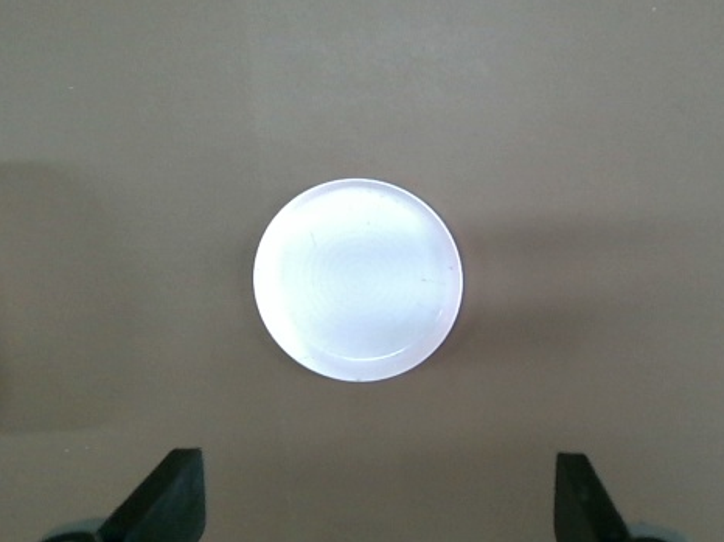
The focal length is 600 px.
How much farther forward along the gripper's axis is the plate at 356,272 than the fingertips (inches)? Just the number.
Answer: 15.2
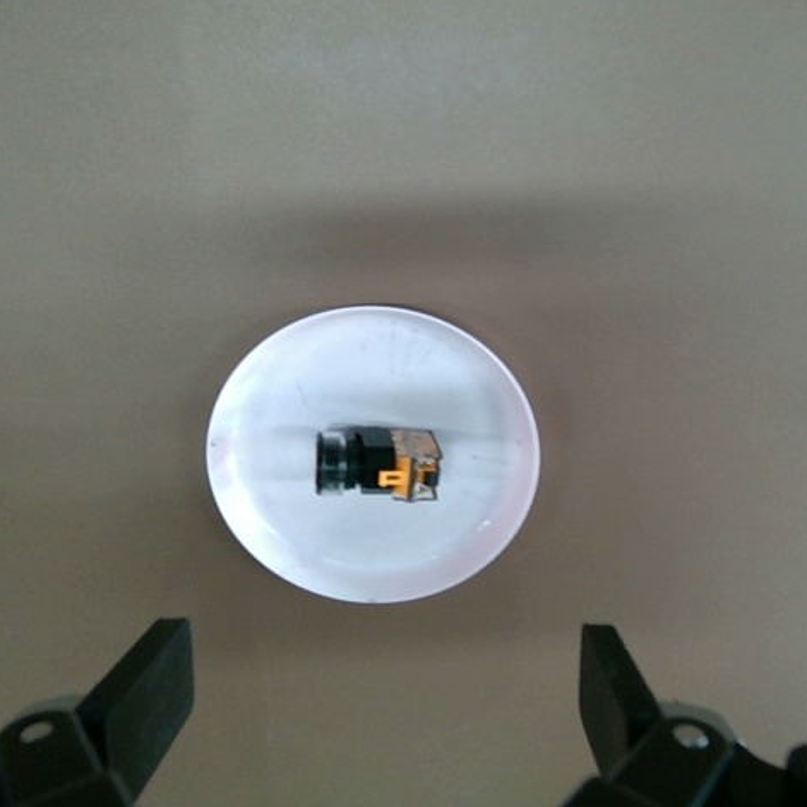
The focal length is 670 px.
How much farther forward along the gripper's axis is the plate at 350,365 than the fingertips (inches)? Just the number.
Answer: 8.3
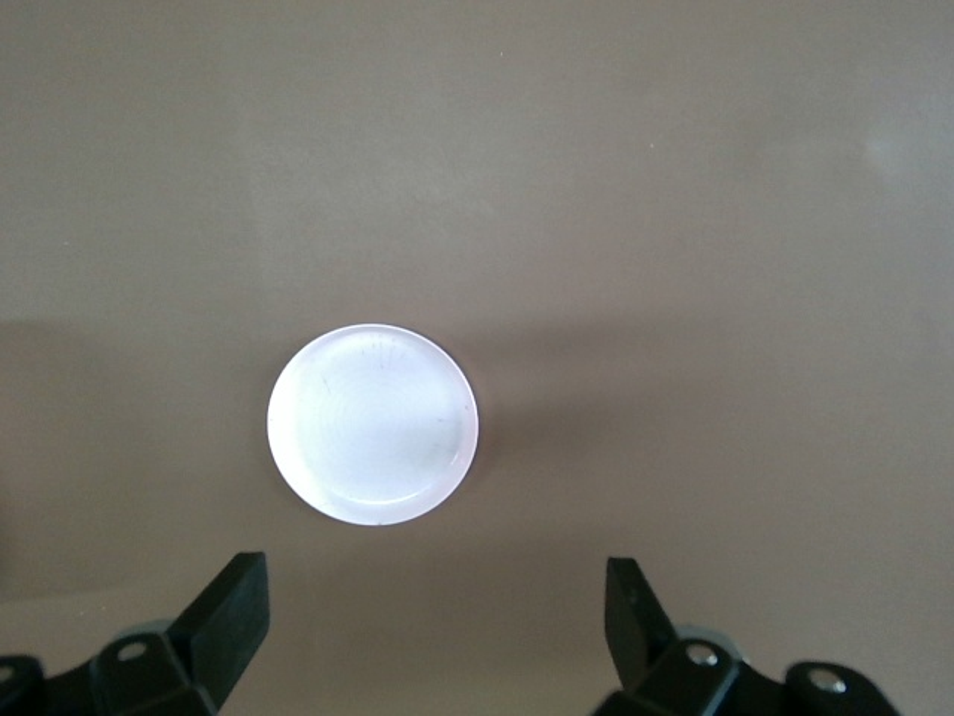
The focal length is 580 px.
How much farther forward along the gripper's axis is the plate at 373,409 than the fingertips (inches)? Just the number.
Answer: 14.1
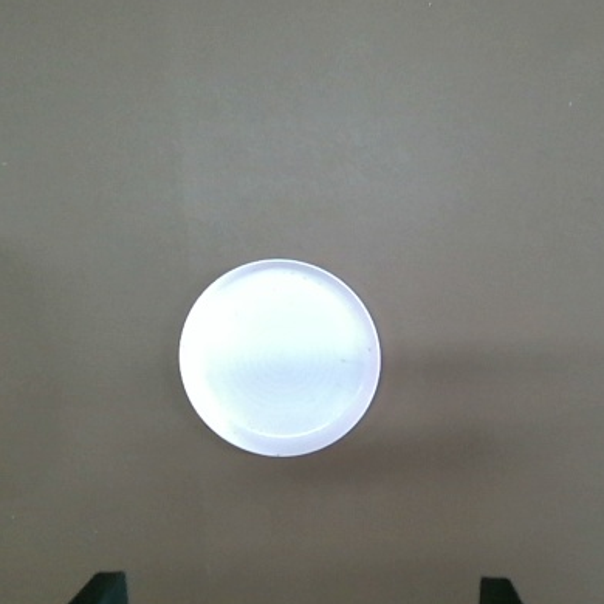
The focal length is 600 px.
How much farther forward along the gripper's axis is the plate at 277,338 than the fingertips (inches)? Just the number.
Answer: 16.1
